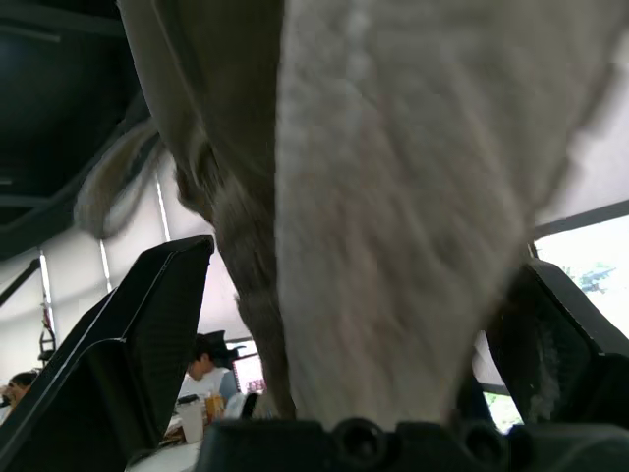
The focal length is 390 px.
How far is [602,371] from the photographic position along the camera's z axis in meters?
0.06

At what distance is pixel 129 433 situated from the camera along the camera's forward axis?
6.9cm

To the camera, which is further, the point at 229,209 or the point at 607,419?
the point at 229,209

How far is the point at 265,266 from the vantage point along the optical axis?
0.10m

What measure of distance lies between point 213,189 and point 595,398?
0.316ft

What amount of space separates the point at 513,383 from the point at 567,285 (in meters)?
0.02

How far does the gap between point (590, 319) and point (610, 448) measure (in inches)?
1.13

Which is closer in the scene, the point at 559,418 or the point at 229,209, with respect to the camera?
the point at 559,418

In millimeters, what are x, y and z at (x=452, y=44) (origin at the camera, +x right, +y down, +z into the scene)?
(25, -35, 69)

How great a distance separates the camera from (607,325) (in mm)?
68

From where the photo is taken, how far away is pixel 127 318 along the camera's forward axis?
6.7 cm

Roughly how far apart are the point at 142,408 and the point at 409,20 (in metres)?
0.09

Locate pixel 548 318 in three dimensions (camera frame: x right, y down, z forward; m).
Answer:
(0.045, 0.016, 0.073)

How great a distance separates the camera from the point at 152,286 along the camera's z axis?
0.242 feet

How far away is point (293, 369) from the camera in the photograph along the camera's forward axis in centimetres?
8.1

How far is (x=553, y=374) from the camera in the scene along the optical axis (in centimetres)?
7.2
